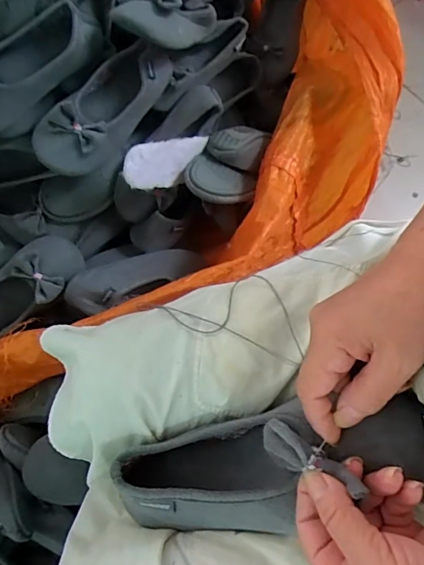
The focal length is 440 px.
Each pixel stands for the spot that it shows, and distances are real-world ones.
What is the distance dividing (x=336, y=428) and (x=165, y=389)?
13.0 centimetres

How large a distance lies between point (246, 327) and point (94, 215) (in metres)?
0.443

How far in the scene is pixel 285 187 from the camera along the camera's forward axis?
2.183ft

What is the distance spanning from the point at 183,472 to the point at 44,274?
41.1cm

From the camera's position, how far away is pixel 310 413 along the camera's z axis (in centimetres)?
28.7

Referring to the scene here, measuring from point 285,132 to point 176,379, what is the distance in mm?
506

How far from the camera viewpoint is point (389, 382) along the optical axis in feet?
0.882

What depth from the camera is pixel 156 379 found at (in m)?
0.348

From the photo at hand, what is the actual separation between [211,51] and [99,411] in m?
0.662

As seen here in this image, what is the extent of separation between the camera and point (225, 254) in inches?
30.30

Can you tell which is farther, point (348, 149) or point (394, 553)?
point (348, 149)

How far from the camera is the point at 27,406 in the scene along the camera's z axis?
26.13 inches

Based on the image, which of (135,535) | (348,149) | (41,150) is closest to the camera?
(135,535)

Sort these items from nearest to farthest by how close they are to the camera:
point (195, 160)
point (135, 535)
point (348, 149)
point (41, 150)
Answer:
point (135, 535) → point (41, 150) → point (195, 160) → point (348, 149)

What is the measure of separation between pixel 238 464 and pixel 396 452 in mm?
122

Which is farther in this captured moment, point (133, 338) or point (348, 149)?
point (348, 149)

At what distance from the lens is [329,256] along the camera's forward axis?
0.404 meters

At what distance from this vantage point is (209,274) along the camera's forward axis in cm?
61.1

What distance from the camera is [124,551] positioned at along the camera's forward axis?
0.335 m

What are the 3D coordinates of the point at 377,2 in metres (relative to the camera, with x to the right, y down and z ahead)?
(0.248, -0.420, 0.667)

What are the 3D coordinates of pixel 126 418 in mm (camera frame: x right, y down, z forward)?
(-66, 106, 345)

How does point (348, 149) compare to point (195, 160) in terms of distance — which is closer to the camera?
point (195, 160)

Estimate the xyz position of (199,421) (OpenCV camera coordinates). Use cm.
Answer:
(-1.0, 11.2, 35.7)
